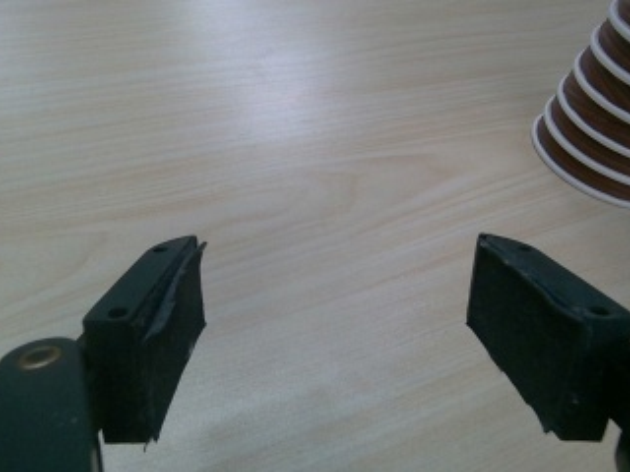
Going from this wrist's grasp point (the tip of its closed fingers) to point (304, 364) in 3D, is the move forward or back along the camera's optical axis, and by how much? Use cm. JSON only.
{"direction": "forward", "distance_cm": 4.7}

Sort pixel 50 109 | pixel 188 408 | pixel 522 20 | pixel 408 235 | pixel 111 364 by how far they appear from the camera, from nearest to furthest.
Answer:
pixel 111 364 → pixel 188 408 → pixel 408 235 → pixel 50 109 → pixel 522 20

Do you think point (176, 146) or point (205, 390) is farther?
point (176, 146)

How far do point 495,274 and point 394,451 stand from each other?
8.5 cm

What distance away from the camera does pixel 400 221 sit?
0.696 ft

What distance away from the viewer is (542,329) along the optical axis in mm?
78

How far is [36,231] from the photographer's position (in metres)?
0.182

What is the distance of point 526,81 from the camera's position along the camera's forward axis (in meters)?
0.311

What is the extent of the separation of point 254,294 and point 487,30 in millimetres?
311

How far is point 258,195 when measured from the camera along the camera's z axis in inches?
8.31

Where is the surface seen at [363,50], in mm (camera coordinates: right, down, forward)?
(35, -135, 311)

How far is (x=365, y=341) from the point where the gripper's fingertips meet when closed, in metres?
0.067

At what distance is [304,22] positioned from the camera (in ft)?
1.077

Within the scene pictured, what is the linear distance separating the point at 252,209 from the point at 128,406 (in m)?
0.143

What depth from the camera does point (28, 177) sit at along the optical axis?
0.656ft

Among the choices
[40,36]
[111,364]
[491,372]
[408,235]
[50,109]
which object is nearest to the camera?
[111,364]

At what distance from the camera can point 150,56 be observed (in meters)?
0.276

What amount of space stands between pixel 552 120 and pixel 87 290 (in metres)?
0.256

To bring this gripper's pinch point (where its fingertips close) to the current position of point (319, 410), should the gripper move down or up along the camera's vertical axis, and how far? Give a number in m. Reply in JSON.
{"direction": "down", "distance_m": 0.054}

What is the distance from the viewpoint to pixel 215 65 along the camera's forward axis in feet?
0.911

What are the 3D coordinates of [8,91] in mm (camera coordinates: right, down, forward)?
(-177, -84, 237)

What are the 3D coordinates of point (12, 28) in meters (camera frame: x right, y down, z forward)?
(-0.205, -0.141, 0.278)

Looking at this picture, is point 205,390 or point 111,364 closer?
point 111,364

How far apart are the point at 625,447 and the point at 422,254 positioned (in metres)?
0.136

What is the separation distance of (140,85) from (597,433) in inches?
10.59

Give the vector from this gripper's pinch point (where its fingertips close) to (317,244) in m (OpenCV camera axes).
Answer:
(-0.003, -0.003, 0.083)

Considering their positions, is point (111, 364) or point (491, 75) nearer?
point (111, 364)
